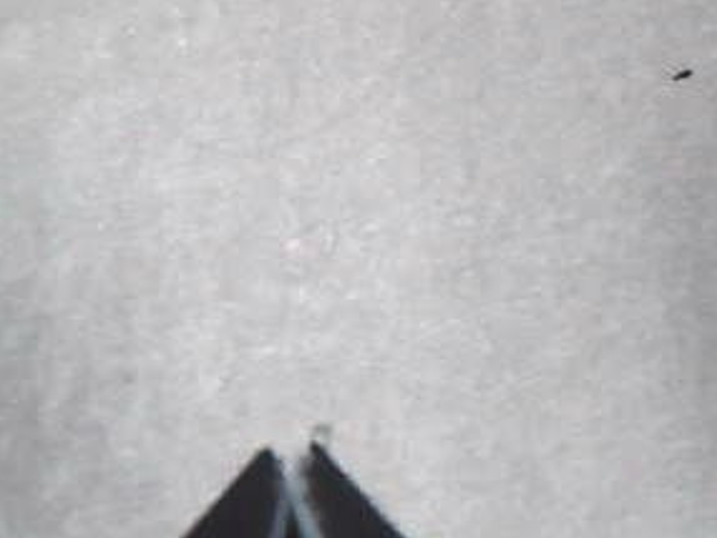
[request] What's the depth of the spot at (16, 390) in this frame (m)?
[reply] 0.326 m.
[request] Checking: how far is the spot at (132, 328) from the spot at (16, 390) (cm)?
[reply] approx 3.9 cm
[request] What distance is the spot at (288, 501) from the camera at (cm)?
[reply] The spot at (288, 501) sits about 11.3 cm away.
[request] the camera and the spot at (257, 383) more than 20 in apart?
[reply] no
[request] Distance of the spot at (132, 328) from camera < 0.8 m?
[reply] yes
